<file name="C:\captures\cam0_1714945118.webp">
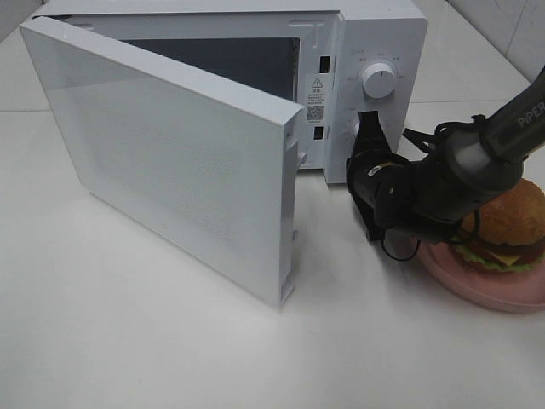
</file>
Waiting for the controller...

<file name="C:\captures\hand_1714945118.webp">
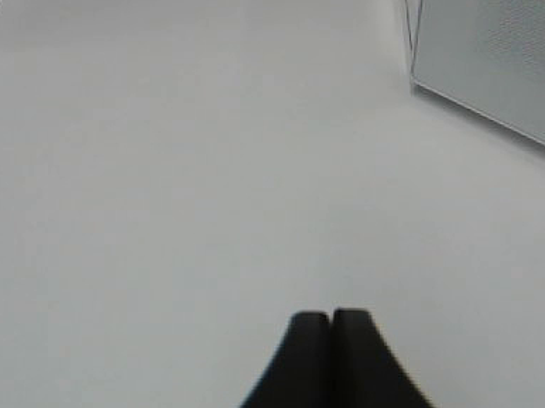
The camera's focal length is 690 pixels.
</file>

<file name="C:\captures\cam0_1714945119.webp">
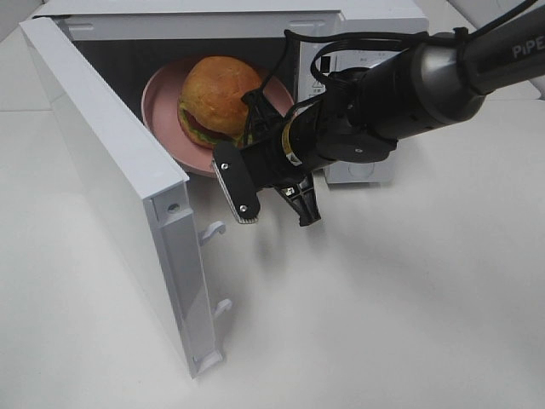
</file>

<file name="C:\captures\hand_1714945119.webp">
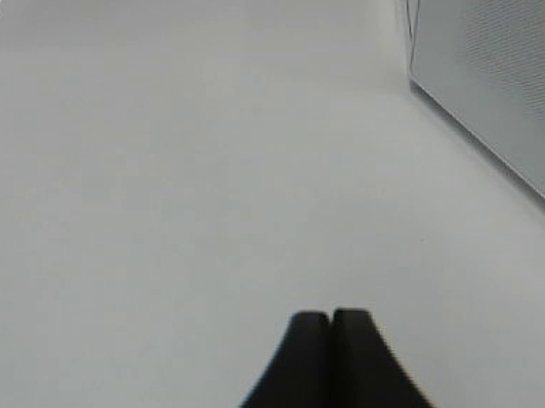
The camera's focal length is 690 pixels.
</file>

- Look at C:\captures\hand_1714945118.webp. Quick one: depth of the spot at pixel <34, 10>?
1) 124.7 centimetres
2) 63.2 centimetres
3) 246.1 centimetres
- 2) 63.2 centimetres
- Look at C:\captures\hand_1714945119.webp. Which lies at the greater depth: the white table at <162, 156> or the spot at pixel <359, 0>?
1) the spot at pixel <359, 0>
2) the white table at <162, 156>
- 1) the spot at pixel <359, 0>
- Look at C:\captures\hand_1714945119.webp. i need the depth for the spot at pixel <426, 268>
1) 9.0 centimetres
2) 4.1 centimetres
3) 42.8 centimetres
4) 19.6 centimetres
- 3) 42.8 centimetres
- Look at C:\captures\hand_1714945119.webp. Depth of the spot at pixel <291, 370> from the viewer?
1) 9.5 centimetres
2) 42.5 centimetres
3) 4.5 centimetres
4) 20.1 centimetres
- 1) 9.5 centimetres
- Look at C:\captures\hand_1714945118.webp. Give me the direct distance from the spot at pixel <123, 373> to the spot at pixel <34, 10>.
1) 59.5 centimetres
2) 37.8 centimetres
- 2) 37.8 centimetres
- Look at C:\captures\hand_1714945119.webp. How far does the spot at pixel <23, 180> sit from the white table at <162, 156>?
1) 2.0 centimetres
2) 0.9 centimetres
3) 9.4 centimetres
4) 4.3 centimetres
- 3) 9.4 centimetres
